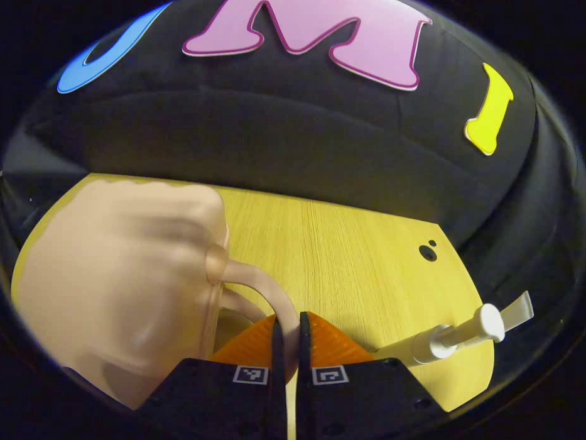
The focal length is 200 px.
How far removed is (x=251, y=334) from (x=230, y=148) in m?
0.329

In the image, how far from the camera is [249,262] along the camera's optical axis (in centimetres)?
28.9

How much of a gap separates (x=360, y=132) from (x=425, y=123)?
0.127 metres

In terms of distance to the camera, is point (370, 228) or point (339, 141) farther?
point (370, 228)

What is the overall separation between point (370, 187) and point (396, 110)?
0.624 feet

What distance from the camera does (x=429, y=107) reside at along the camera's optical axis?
0.233 m

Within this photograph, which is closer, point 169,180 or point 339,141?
point 339,141

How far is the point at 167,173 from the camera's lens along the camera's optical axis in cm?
37.6

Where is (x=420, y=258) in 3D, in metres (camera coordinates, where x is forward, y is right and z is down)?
(0.373, 0.276, 0.092)

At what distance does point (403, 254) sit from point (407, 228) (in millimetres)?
109

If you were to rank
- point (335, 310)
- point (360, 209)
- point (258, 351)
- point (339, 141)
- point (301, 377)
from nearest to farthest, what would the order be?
1. point (301, 377)
2. point (258, 351)
3. point (335, 310)
4. point (339, 141)
5. point (360, 209)

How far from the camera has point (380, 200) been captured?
42.5 cm

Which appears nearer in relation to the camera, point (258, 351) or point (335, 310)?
point (258, 351)

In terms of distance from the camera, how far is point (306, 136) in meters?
0.308

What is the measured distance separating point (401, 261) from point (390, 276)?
5.8cm

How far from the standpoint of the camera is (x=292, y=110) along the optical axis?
0.887 feet

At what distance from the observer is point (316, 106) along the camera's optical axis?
26.2cm

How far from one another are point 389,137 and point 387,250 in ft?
0.797

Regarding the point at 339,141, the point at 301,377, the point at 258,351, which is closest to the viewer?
the point at 301,377

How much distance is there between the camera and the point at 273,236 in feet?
1.126

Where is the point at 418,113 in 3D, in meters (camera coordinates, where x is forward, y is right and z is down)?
(0.248, 0.209, -0.206)

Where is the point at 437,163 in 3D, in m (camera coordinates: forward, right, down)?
(0.323, 0.293, -0.135)

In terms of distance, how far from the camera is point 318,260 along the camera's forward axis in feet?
1.047
